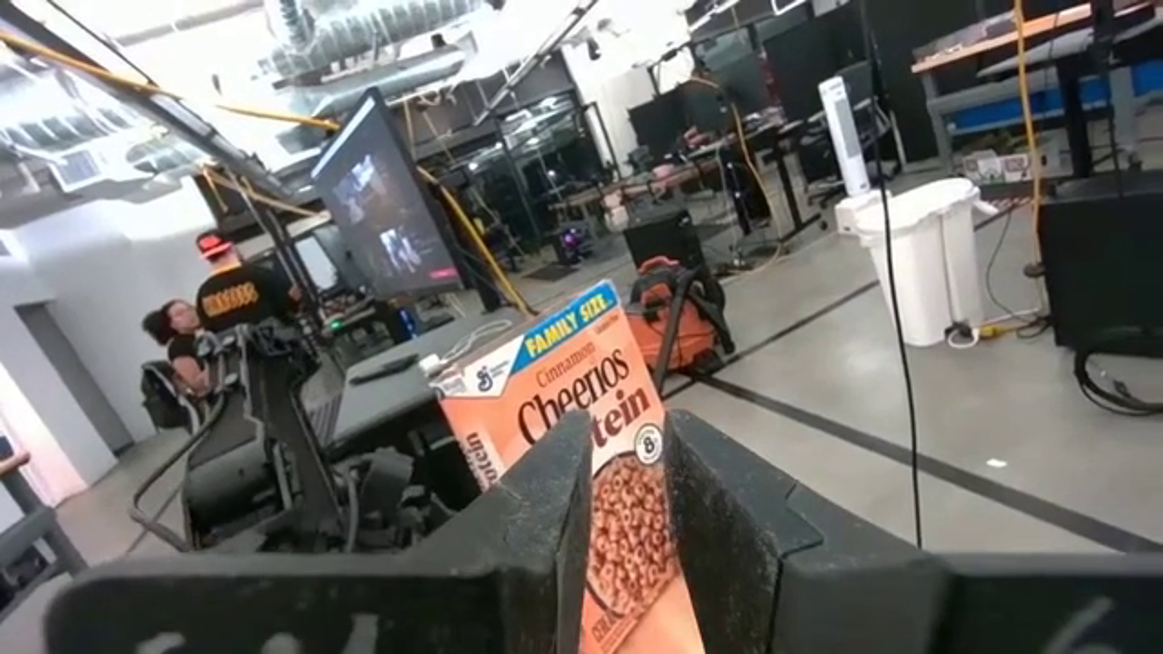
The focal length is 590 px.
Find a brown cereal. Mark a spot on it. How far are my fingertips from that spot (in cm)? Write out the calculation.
Where the fingertips would meet: at (632, 430), depth ≈ 10.9 cm
Brown cereal: at (631, 547), depth ≈ 57.7 cm
Ahead = object depth − fingertip depth = 57.7 − 10.9 = 46.8 cm
Right of the fingertips ≈ 4.4 cm
Down from the fingertips ≈ 19.5 cm
Straight-line distance = √(ahead² + right² + down²) = √(46.8² + 4.4² + 19.5²) = 50.9 cm
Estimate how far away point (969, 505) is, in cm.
169.5
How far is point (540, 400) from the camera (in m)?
0.52
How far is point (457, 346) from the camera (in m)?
1.31
